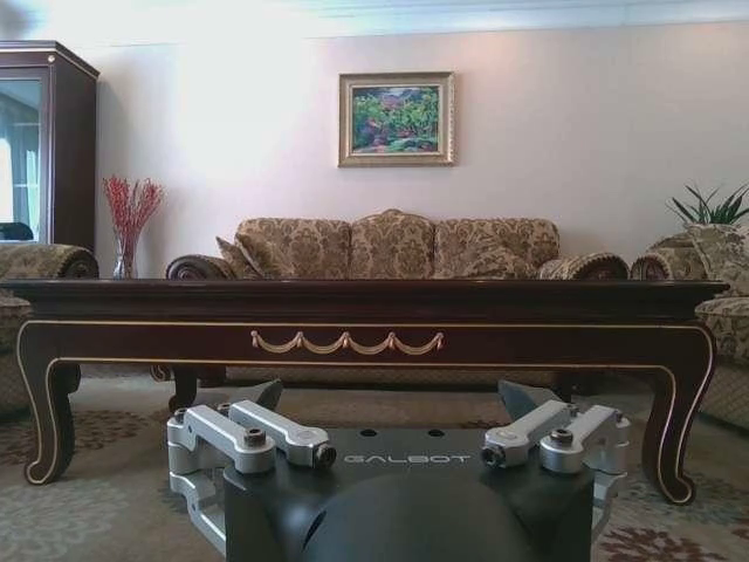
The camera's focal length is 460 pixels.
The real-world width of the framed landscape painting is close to 789 mm.
